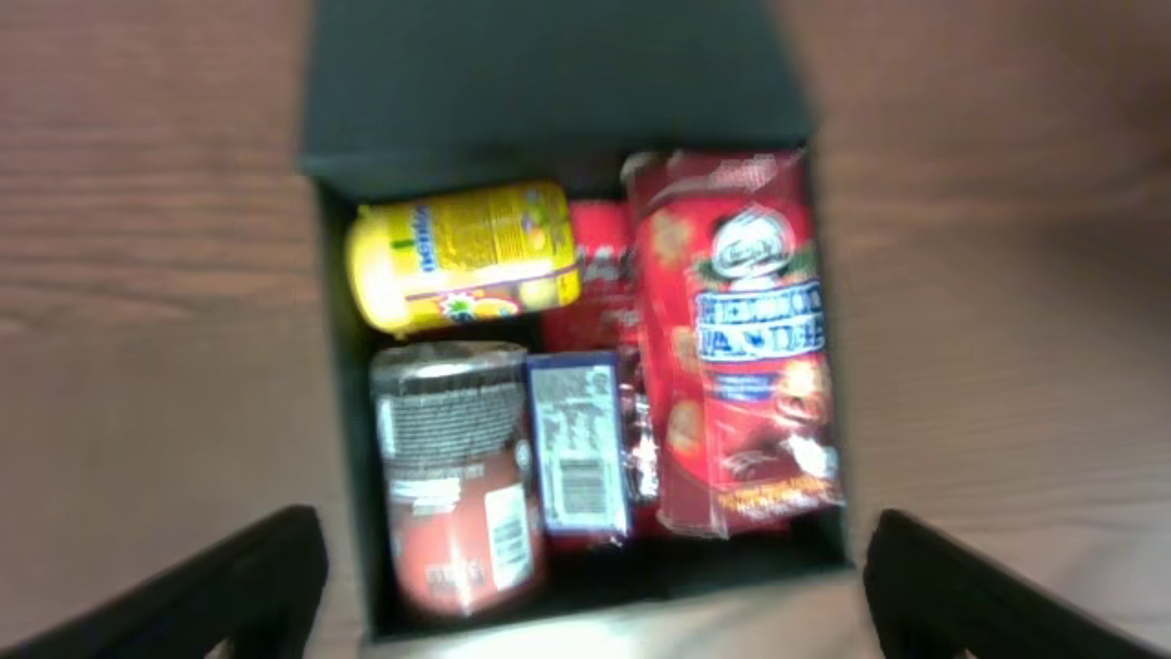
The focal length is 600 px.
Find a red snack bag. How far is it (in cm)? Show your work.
Location: (729, 293)
Edges: (714, 154), (752, 527)
Size in pixels = sqrt((752 - 714)^2 + (527 - 154)^2) = 375 px
Real size ≈ 14.2 cm
Distance from the camera = focal length * real size / size in pixels = 600 * 14.2 / 375 = 22.7 cm
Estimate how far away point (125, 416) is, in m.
0.286
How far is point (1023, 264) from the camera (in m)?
0.327
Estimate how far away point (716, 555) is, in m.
0.261
